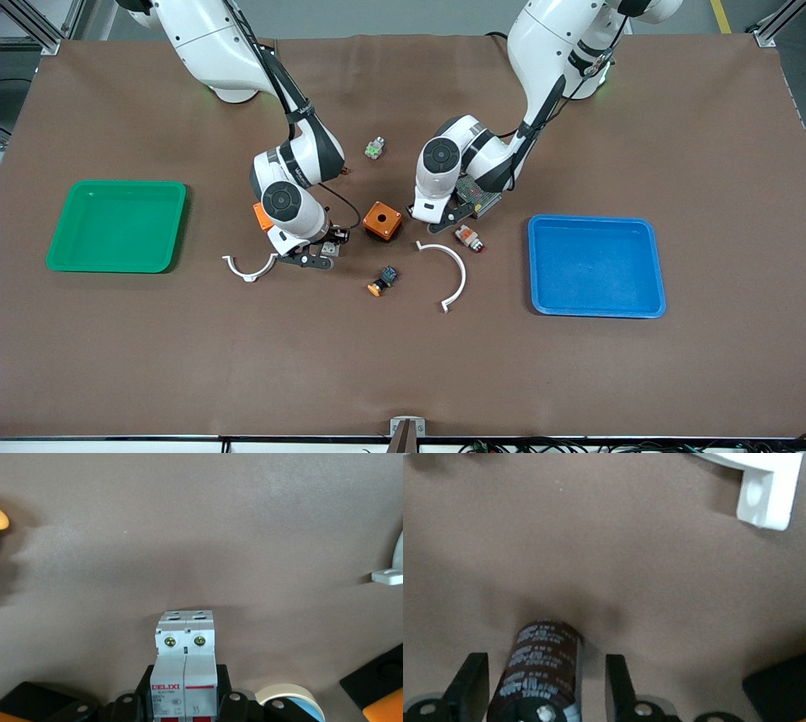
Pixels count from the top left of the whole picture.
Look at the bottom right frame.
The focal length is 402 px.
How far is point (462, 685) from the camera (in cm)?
13.3
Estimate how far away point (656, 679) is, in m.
0.166
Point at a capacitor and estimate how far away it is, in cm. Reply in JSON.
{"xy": [538, 687], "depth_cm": 11.9}
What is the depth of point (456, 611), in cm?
16.2
